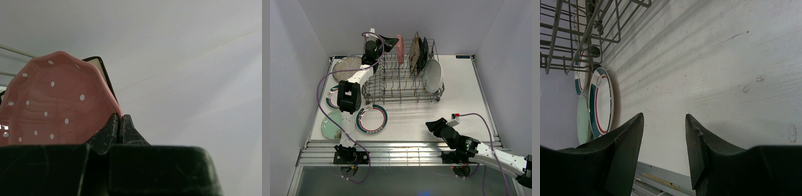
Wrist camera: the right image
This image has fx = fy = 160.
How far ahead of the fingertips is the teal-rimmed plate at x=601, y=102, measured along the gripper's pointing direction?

~21.0 centimetres.

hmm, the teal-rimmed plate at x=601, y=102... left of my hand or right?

Left.

